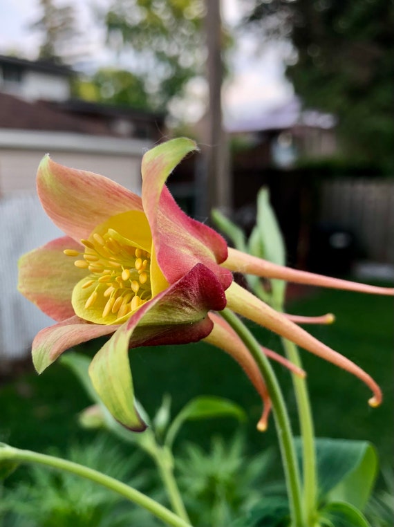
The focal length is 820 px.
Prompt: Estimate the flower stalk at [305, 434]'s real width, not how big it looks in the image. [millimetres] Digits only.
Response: 3

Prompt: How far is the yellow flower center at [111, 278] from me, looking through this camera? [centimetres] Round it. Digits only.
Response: 18

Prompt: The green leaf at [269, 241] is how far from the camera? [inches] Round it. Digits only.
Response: 9

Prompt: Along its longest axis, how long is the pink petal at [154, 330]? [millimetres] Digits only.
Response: 32

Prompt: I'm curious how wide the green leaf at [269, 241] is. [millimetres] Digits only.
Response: 9

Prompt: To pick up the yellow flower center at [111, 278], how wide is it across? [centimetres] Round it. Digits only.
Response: 2

